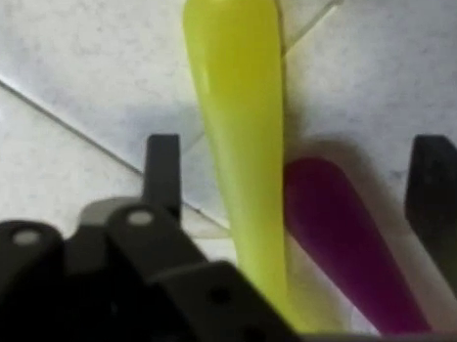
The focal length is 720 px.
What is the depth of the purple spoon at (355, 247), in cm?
19.8
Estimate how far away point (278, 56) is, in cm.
16.8
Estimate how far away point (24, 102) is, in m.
0.18
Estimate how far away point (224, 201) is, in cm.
18.8
